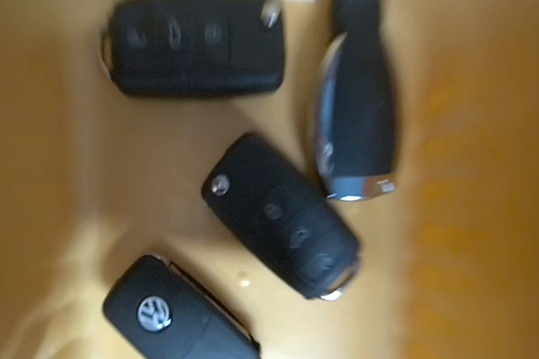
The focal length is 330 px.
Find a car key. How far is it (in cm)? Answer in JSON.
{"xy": [278, 215], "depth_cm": 12.8}
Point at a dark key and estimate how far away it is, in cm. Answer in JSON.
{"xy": [198, 45], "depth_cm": 12.3}
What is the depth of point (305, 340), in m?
0.15
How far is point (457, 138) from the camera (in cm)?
12.6
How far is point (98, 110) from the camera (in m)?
0.13
